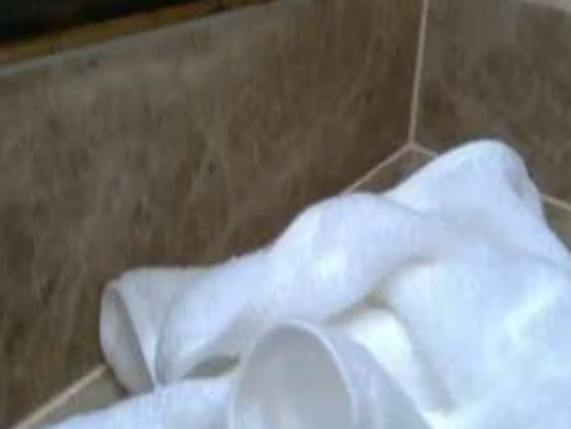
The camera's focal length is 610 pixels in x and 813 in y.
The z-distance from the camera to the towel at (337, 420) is 18.0 cm.
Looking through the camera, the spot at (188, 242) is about 34.9 cm away.
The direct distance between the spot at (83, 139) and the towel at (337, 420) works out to 16.4 cm.
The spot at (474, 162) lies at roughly 28.6 cm from the camera.
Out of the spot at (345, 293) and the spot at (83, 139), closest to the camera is the spot at (345, 293).
